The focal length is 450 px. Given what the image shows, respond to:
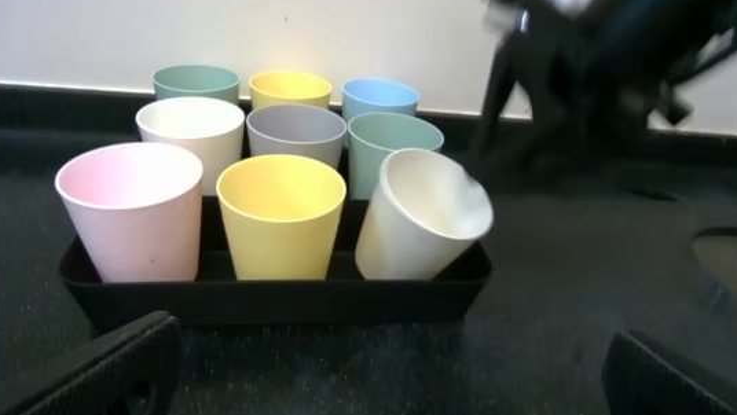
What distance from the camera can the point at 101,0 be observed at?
414 millimetres

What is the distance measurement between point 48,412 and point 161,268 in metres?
0.207

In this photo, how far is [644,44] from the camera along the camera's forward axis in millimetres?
196

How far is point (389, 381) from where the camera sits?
25.9 centimetres

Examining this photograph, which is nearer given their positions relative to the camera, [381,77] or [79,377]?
[79,377]

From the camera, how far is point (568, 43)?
203 mm

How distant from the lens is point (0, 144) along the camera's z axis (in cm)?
43.2

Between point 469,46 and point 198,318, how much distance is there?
38.7cm

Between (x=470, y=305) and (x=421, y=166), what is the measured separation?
9.8cm

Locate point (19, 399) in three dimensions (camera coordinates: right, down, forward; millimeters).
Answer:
(-49, 27, 62)

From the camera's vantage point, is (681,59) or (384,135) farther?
(384,135)

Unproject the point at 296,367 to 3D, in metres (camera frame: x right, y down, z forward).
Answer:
(-0.042, 0.093, 0.259)

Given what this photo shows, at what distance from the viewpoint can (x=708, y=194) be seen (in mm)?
543

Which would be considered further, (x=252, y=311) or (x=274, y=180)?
(x=274, y=180)

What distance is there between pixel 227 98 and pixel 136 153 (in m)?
0.141

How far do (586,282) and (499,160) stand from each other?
0.564ft

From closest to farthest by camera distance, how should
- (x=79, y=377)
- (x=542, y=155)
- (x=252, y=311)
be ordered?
(x=79, y=377), (x=542, y=155), (x=252, y=311)

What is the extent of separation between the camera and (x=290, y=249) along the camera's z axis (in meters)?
0.247

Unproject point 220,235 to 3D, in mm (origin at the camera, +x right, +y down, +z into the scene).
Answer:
(-109, 21, 328)

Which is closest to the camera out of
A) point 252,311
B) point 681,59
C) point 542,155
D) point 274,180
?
point 681,59

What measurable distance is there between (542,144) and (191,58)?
367 mm

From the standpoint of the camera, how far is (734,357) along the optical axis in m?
0.312

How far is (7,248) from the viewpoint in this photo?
0.315 m
